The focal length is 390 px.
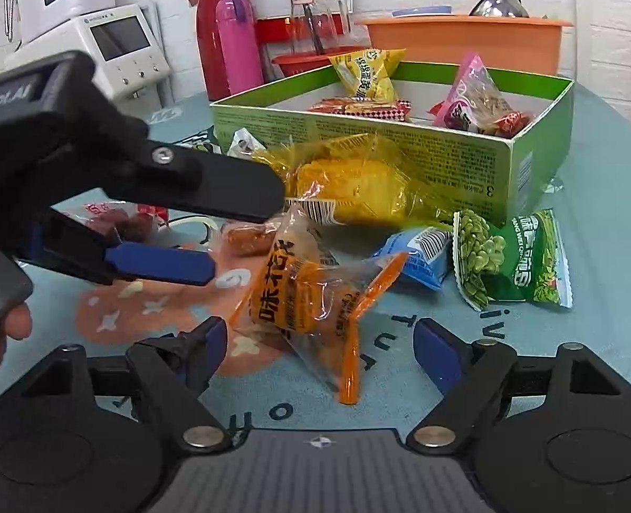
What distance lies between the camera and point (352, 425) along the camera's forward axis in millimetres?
137

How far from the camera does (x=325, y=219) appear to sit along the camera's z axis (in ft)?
0.690

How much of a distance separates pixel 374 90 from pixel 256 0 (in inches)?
20.20

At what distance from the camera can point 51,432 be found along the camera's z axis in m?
0.051

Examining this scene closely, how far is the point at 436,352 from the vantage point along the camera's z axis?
0.115 metres

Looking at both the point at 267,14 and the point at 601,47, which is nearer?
the point at 601,47

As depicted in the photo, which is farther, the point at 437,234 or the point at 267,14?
the point at 267,14

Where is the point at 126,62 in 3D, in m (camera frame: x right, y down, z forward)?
(-0.425, -0.422, 0.725)

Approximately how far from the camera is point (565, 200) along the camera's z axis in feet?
0.778

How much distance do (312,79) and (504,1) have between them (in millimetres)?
288

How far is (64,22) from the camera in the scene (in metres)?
0.616

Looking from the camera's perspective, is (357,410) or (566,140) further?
(566,140)

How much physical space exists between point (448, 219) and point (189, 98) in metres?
0.780

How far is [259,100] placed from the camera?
0.365 metres

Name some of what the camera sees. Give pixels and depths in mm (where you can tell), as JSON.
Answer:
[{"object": "green pea pack", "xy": [516, 263], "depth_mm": 162}, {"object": "blue pack", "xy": [417, 253]}, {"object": "green cardboard box", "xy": [478, 163], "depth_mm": 180}, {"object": "orange basin", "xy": [468, 36], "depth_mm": 417}, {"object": "yellow bag", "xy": [355, 183], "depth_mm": 196}]

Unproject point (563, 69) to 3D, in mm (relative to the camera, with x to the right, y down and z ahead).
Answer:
(478, -349, 582)

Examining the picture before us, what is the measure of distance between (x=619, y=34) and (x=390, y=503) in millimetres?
849

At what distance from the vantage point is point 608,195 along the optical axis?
0.233 meters
